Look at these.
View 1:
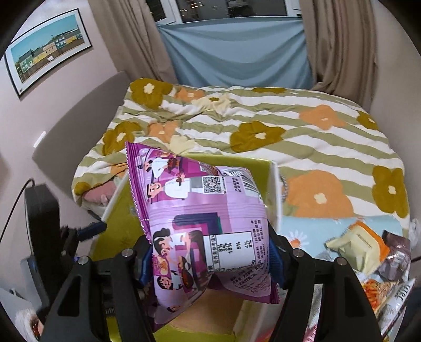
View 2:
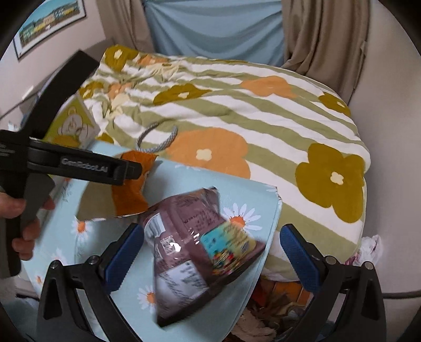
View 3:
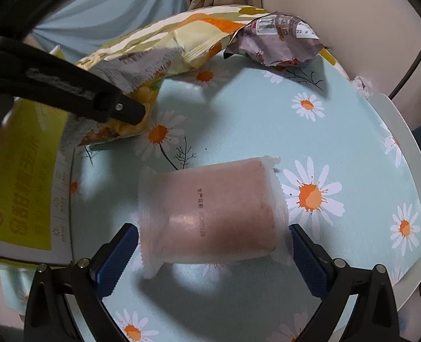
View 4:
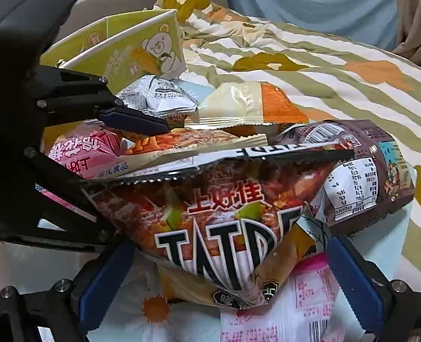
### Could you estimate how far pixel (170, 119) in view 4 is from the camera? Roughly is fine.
20 centimetres.

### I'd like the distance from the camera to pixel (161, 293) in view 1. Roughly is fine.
6 centimetres.

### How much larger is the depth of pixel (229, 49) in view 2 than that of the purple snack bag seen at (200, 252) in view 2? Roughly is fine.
92 centimetres.

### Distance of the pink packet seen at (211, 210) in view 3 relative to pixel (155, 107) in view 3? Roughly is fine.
15 centimetres.

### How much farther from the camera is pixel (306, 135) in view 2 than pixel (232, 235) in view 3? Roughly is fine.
39 centimetres.

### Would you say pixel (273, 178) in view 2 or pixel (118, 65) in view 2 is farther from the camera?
Pixel (118, 65) in view 2.

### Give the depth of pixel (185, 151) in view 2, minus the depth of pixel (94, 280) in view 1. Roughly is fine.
43 centimetres.

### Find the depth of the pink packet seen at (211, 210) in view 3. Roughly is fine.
10 centimetres.

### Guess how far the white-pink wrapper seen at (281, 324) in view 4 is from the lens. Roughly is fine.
10 centimetres.

